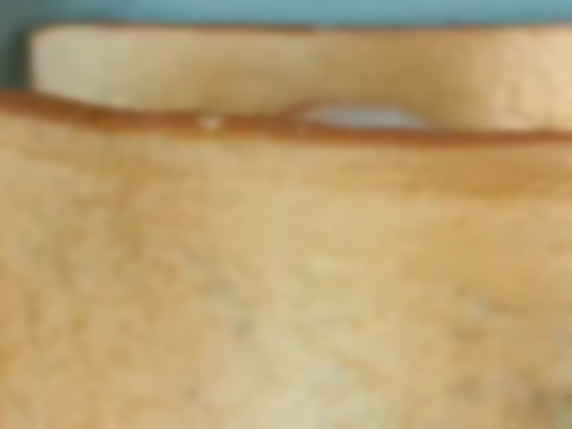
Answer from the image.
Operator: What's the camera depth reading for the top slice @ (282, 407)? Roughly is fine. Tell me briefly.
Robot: It's about 11 cm away.
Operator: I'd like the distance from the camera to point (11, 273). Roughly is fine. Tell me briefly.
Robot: I'd estimate 12 cm.
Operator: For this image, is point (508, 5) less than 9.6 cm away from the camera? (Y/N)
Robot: N.
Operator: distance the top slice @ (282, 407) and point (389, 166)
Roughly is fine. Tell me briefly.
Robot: ~3 cm
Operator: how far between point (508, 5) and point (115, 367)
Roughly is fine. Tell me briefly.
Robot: Around 11 cm.
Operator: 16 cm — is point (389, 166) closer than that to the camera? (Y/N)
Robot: Y.
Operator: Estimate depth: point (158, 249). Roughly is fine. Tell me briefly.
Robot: Point (158, 249) sits about 11 cm away.
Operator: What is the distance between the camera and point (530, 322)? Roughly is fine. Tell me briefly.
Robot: Approximately 11 cm.
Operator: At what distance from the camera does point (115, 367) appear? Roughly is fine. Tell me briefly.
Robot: Maybe 12 cm.
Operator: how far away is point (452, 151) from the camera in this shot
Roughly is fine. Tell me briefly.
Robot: It's about 11 cm away.
